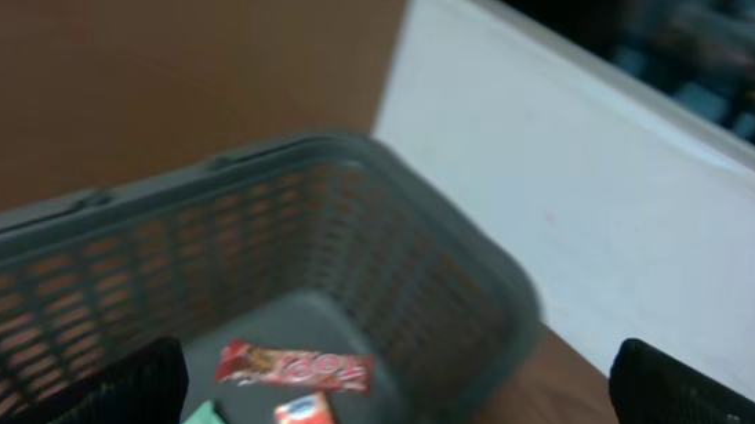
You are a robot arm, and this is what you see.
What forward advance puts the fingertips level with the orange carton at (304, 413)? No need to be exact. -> 26 cm.
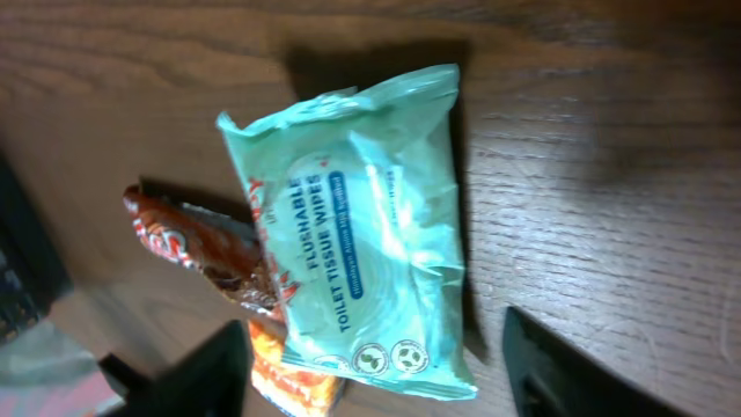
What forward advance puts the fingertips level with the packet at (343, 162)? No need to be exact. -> 4 cm.
